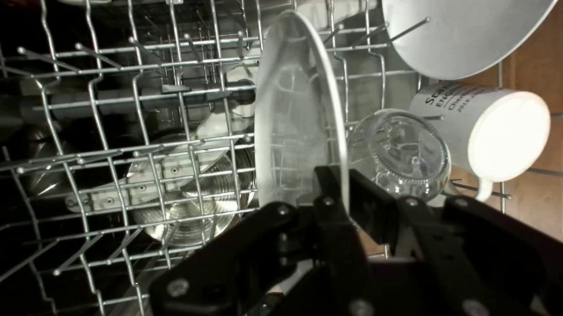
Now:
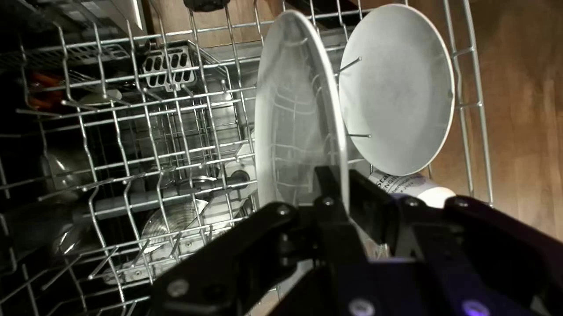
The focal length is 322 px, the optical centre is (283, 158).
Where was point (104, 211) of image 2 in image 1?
[61, 105]
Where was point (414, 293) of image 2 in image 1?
on the gripper
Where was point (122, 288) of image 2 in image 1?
[86, 214]
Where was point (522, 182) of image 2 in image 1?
out of view
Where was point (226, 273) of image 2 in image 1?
on the gripper
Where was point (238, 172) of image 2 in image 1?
[242, 80]
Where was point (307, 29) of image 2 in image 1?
moved
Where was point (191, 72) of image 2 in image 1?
out of view
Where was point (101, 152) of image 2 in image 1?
[70, 41]
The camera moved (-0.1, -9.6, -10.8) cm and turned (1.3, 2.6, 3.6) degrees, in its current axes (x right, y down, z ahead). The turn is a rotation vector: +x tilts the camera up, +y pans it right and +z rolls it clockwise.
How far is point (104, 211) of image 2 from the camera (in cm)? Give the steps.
Match in image 1: (61, 105)
Lens distortion: small
Corrected for the turn = (61, 105) rotated by (-1.3, -2.6, -3.6) degrees = (37, 126)
Shift in y = 126 - 211 = -85 px
Pixels from centre = 126 - 158 = -32 px
Depth = (focal length * move down - pixels from centre * move ahead) / shift = (322 * (-9.6) - (-32) * (-10.8)) / (-85) = (-3091.2 - 345.6) / (-85) = -3436.8 / (-85) = 40.4 cm
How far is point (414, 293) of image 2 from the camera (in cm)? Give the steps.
Match in image 1: it moves with the camera, so can't triangulate
Depth: about 8.5 cm
